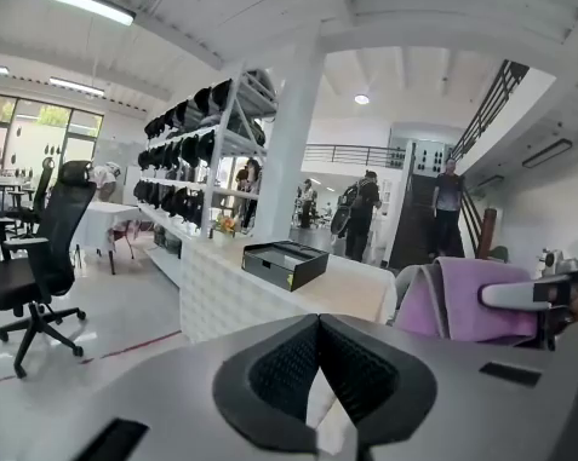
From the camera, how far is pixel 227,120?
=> About 113.0 cm.
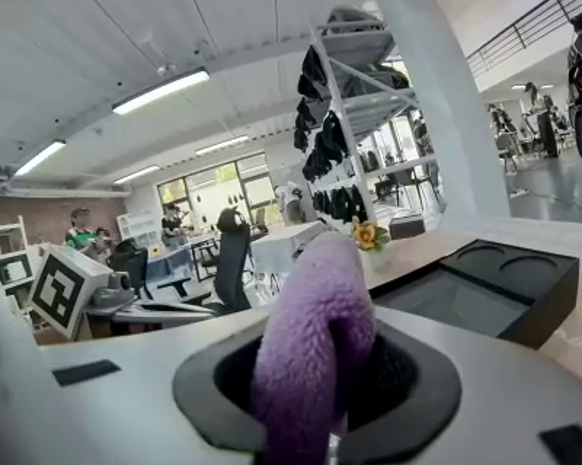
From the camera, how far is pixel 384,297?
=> About 32.6 cm.
